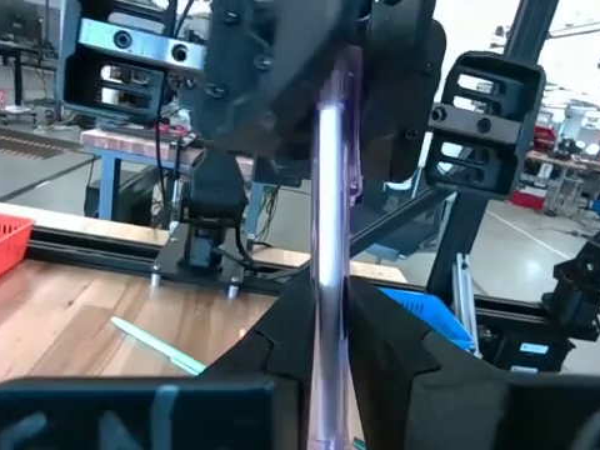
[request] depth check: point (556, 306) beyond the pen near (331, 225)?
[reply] Yep
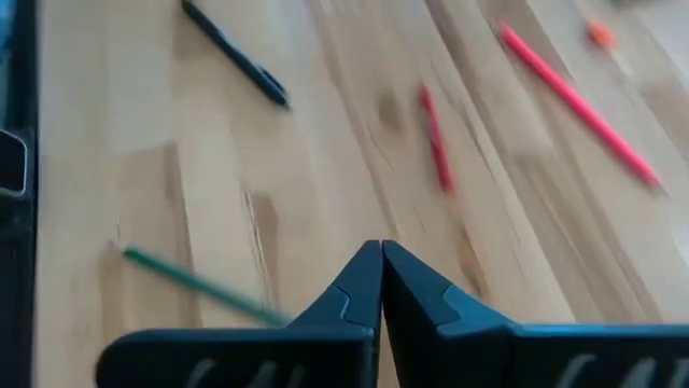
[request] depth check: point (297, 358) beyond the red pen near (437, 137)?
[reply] Nope
